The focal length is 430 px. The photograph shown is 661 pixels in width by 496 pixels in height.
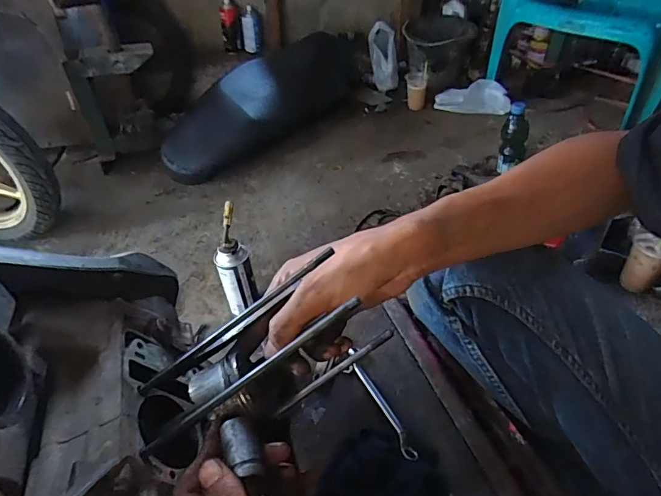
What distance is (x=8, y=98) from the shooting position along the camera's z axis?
1404 mm

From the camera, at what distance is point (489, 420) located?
1.426 ft

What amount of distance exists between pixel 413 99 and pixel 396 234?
133.5cm

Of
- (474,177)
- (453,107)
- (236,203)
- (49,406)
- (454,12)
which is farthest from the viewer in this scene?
(454,12)

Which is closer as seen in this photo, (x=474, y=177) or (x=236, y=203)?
(x=474, y=177)

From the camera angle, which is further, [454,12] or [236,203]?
[454,12]

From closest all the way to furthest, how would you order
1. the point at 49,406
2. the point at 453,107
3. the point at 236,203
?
the point at 49,406
the point at 236,203
the point at 453,107

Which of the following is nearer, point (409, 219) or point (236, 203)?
point (409, 219)

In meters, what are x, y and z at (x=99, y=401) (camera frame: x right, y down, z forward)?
(-0.161, 0.107, 0.304)

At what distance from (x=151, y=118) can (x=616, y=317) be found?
1.42 m

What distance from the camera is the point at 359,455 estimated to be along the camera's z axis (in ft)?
1.23

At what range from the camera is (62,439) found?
0.29 meters

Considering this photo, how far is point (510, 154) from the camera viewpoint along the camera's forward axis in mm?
1081

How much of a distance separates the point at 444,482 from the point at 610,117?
4.947 ft

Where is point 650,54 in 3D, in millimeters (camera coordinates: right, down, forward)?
(844, -511, 1116)

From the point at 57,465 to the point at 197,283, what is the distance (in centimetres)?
75.4

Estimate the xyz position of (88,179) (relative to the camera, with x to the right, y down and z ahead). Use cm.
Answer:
(-78.7, -22.2, 141.1)

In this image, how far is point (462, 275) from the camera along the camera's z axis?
1.258 feet

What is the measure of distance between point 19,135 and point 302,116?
818mm

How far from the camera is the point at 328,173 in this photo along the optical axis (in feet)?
4.15

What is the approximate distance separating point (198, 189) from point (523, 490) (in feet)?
3.85

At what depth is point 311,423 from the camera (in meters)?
0.44

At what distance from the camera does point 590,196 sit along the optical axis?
356 mm
